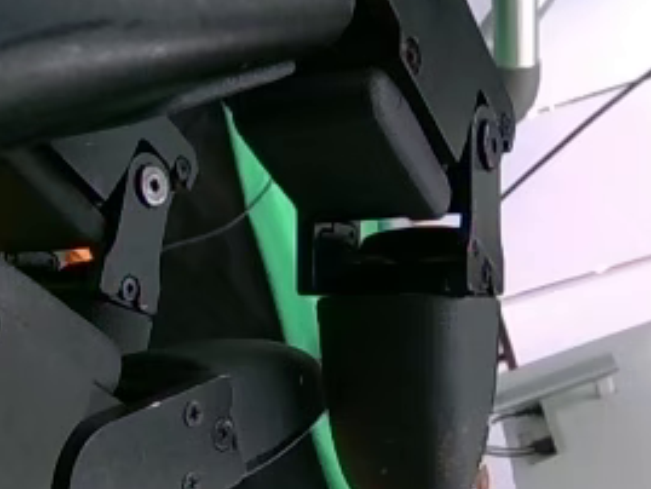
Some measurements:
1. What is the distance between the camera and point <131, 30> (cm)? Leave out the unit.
6.9
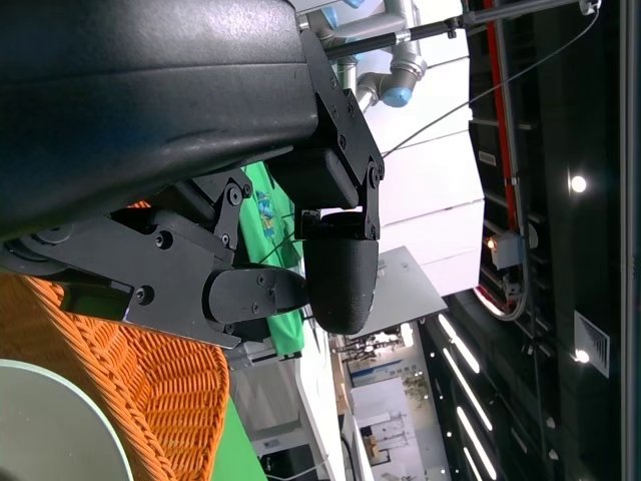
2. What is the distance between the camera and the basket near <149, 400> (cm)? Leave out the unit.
40.6
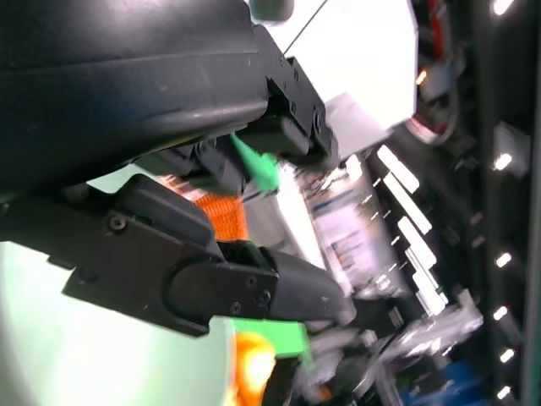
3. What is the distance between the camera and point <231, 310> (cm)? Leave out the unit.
9.1
